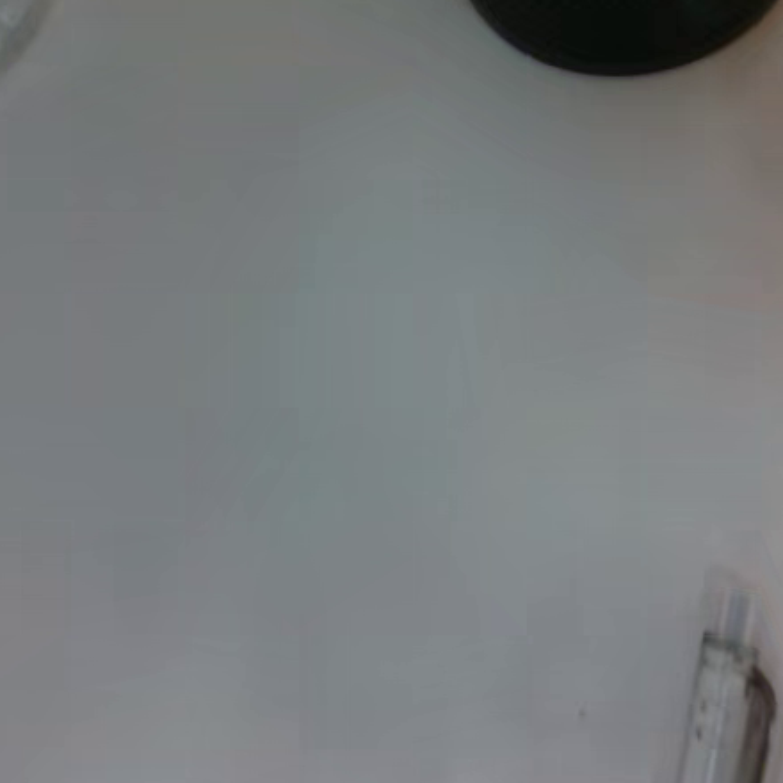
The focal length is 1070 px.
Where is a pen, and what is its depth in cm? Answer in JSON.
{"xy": [728, 709], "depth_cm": 21.4}
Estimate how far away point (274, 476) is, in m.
0.238
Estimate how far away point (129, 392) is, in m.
0.247
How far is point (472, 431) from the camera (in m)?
0.233
